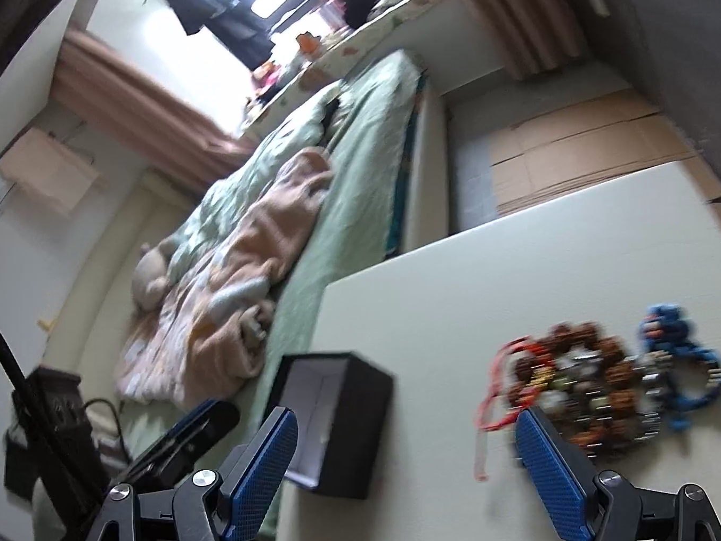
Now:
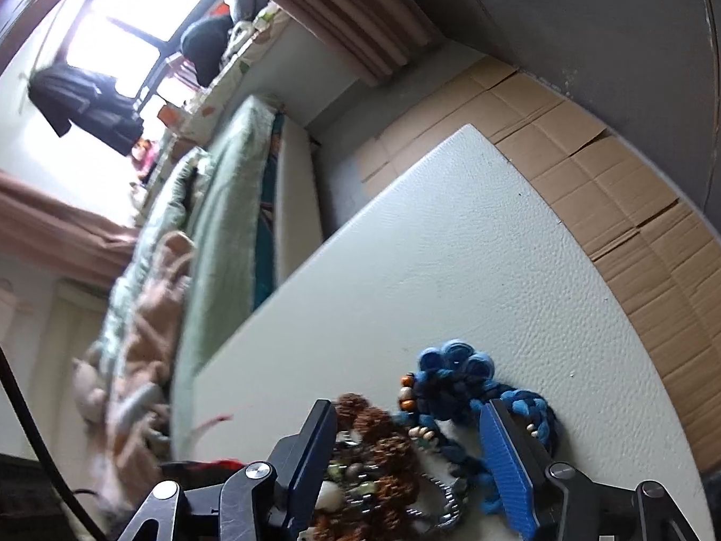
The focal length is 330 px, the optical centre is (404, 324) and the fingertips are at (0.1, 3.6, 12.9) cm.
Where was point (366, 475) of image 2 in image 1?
[596, 392]
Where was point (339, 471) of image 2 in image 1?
[566, 385]
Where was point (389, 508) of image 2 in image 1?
[619, 417]
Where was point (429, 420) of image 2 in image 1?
[670, 347]
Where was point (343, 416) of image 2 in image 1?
[585, 339]
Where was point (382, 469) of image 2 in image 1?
[615, 385]
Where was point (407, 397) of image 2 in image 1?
[655, 328]
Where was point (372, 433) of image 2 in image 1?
[612, 356]
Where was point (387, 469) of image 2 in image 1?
[619, 386]
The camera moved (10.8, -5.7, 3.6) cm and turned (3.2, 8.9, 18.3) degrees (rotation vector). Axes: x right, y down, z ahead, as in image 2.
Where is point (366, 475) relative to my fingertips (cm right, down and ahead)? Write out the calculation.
Same point in image 1: (596, 392)
Lens distortion: too large to triangulate
Depth ≈ 13.9 cm
Right of the camera ≈ -1.7 cm
Down from the camera ≈ 6.9 cm
From the fingertips = (right, down, depth) - fingertips = (-1.7, 6.9, 13.9) - (0.1, 3.6, 12.9) = (-1.8, 3.3, 1.0) cm
Would closing now pinch that exact spot? no
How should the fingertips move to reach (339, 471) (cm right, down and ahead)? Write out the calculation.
Same point in image 1: (566, 385)
Lens distortion: too large to triangulate
Depth ≈ 14.6 cm
Right of the camera ≈ -3.2 cm
Down from the camera ≈ 7.1 cm
From the fingertips = (right, down, depth) - fingertips = (-3.2, 7.1, 14.6) - (0.1, 3.6, 12.9) = (-3.3, 3.5, 1.7) cm
Would closing now pinch that exact spot? no
